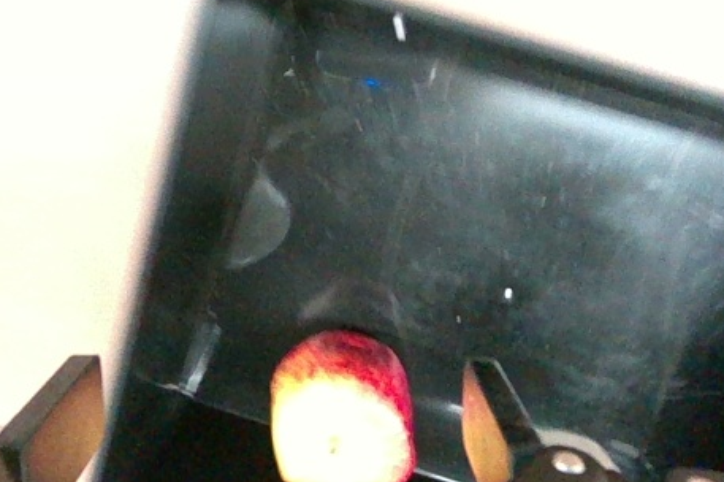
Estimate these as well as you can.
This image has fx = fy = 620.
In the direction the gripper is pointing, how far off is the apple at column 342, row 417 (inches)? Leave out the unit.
3.9
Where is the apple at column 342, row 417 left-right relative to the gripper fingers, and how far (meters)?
0.019 right
